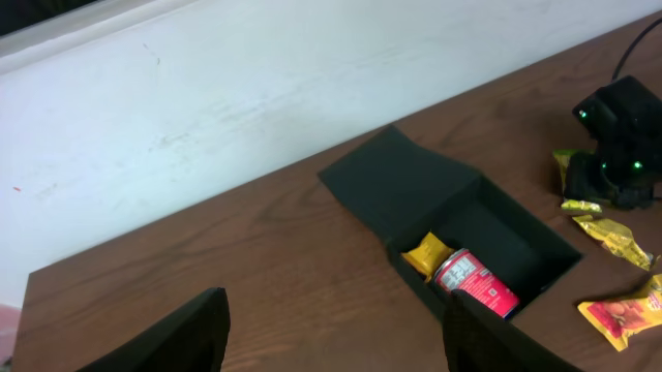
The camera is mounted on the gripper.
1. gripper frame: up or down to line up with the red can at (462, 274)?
down
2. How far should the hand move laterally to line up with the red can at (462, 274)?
0.184 metres to the right
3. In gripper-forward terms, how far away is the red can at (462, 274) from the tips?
0.302 metres
